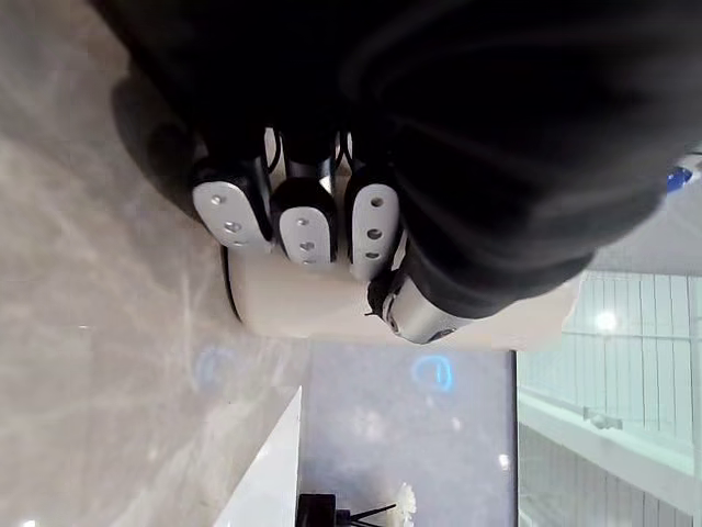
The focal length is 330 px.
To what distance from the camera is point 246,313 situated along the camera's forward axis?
14.6 centimetres

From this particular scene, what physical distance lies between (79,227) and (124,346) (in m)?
0.03

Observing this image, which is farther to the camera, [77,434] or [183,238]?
[183,238]

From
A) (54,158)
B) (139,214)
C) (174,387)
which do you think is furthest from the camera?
(174,387)

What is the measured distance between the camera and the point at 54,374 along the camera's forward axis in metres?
0.06

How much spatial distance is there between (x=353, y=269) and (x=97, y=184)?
7.3 centimetres

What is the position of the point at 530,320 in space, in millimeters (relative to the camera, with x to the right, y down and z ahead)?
(73, 18, 144)

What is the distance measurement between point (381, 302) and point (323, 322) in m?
0.04

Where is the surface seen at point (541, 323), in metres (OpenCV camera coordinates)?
(0.079, 0.020, 0.145)

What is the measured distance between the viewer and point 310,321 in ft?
0.48

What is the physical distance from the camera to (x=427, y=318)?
0.333ft

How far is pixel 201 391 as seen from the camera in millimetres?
125

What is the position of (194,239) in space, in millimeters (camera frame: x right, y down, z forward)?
(-55, -12, 110)

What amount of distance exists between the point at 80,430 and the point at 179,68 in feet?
0.26

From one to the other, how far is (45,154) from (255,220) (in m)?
0.05

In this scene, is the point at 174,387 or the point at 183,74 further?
the point at 174,387

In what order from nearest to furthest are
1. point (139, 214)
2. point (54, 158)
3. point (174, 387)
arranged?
point (54, 158) < point (139, 214) < point (174, 387)

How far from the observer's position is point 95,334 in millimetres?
74

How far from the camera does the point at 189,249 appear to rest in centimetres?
10.8

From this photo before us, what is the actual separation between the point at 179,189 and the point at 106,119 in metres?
0.03

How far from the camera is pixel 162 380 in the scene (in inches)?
3.93

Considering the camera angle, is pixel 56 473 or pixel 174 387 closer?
pixel 56 473

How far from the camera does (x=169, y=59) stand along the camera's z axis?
6.4 cm
